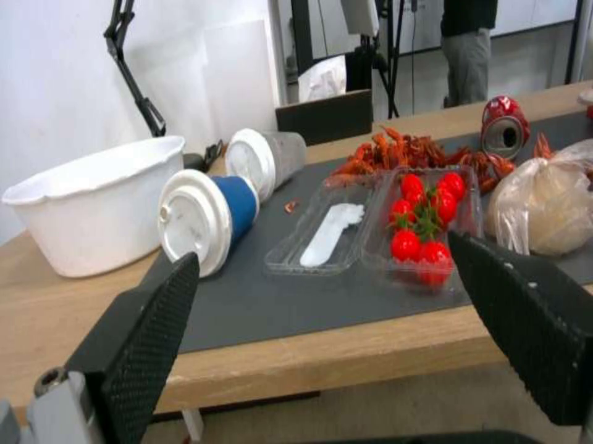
(1) How much distance separates the camera from point 207,133? [cm]
Solution: Roughly 83.0 cm
(2) Between point 81,236 and point 546,136, how much farther out is the latter? [cm]
Solution: Roughly 16.0 cm
(3) How far is point 81,236 to point 207,133? [cm]
Solution: Roughly 51.5 cm
(4) Does point 247,240 lie farther from the camera than point 499,32?
Solution: Nope
(5) Distance, point 247,240 to point 464,272? [cm]
Solution: Roughly 31.0 cm
(6) Which is nearer to the camera, would you say: point 327,169 or point 464,272?
Solution: Point 464,272
(7) How far is point 546,136 located from point 327,169? [cm]
Solution: Roughly 38.1 cm
